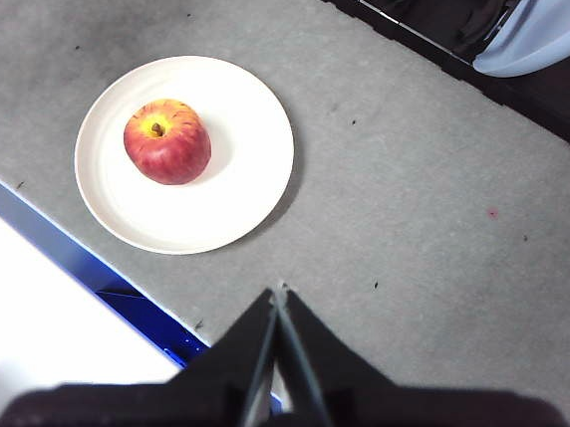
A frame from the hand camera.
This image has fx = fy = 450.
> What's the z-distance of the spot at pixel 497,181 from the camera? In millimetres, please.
442 millimeters
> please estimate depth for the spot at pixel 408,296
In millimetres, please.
408 millimeters
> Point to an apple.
165,141
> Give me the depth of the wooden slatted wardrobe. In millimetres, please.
I don't see the wooden slatted wardrobe anywhere in the frame.
